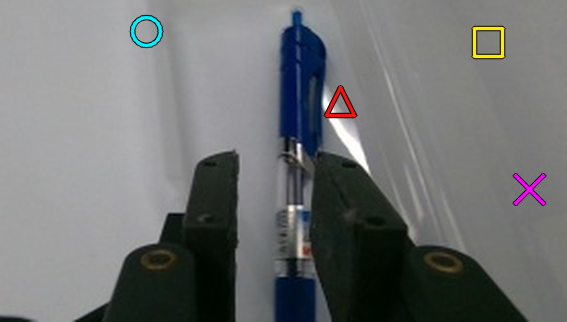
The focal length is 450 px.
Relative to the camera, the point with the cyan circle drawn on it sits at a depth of 16.6 cm.
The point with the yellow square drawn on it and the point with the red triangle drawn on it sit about 6.0 cm from each other.
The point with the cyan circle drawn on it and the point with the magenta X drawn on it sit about 14.3 cm from each other.
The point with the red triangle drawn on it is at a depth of 15.9 cm.
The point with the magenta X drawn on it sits 15.0 cm from the camera.
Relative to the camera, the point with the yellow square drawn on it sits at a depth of 17.1 cm.
